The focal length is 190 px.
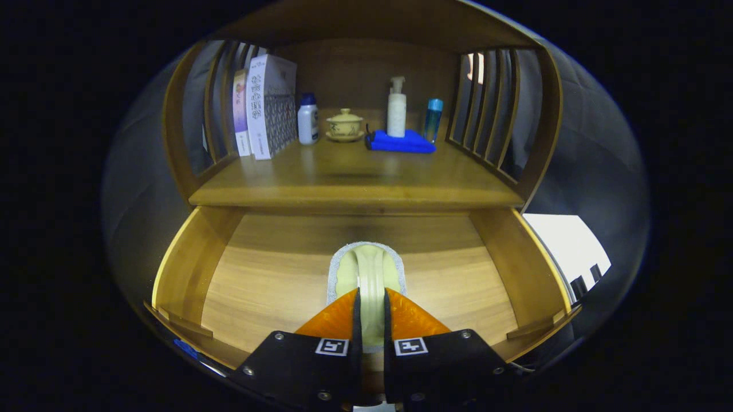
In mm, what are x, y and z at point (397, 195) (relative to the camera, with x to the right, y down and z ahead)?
(31, -24, 220)

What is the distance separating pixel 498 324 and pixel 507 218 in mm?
197

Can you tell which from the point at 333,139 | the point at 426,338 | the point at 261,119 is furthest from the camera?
the point at 333,139

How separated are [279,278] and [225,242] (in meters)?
0.143

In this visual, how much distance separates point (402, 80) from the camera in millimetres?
325

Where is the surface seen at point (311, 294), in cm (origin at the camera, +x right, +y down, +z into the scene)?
(-7.9, 12.5, 22.1)

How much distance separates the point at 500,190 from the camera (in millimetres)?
256

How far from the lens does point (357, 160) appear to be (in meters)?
0.303

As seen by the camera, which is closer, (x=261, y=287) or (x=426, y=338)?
(x=426, y=338)

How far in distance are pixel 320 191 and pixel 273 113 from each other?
0.221 m

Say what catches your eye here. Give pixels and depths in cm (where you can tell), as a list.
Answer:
- blue cap [308,99]: 29.1 cm
- blue bottle [433,119]: 36.4 cm
- folded blue cloth [401,143]: 35.0 cm
- lidded tea bowl [345,125]: 34.2 cm
- pale green oval scrubber [371,264]
- wooden drawer [185,269]

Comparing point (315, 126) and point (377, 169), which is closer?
point (377, 169)

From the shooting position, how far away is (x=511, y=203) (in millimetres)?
233

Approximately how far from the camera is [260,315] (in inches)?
7.20

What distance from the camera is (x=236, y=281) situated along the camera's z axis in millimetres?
215

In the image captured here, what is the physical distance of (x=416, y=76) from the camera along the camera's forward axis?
0.354m

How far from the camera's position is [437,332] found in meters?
0.076

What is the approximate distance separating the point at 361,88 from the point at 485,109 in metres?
0.309
